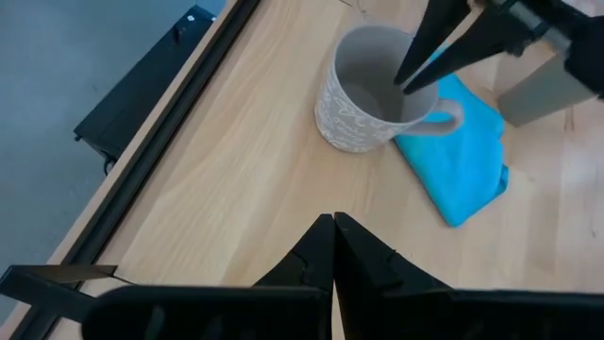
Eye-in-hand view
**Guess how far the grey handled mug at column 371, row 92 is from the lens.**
34.0 cm

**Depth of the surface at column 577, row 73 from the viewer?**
17.2 cm

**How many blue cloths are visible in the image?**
There is one blue cloth visible.

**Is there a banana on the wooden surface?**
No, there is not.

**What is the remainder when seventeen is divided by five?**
The remainder is two.

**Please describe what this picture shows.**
A patterned light-coloured mug and a folded blue cloth are on a wooden tabletop, with black gripper parts visible at the edges of the view.

